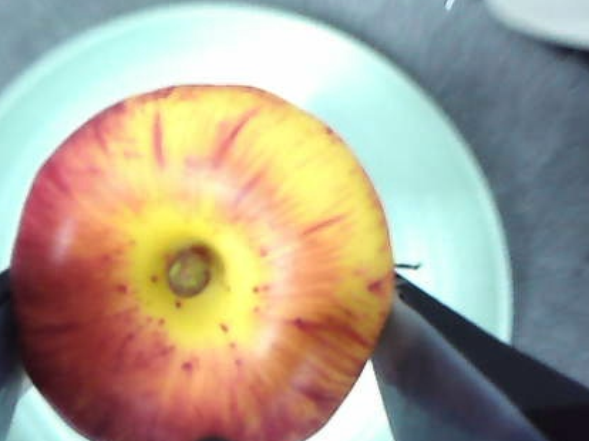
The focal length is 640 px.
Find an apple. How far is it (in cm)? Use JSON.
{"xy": [202, 265], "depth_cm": 10.4}
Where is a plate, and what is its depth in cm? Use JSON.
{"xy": [421, 165], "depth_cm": 23.1}
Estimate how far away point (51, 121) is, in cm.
24.2
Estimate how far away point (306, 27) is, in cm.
23.2
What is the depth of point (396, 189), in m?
0.237
